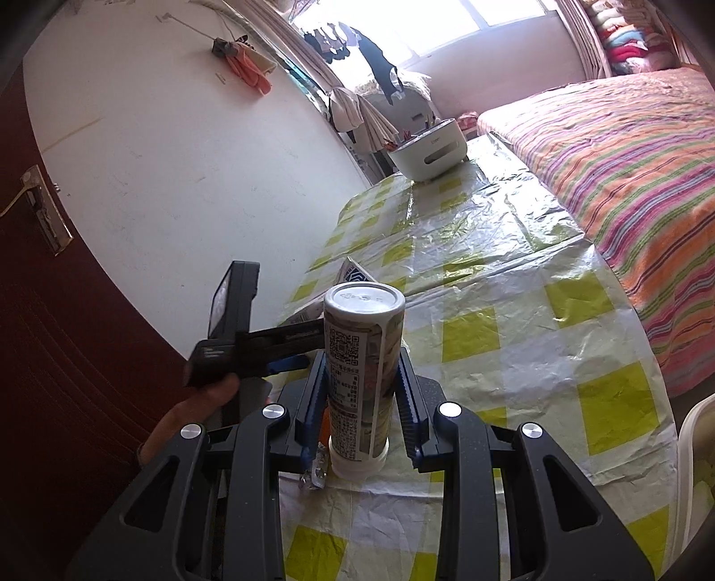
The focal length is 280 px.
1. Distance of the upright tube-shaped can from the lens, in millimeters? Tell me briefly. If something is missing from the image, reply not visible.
Roughly 91 millimetres.
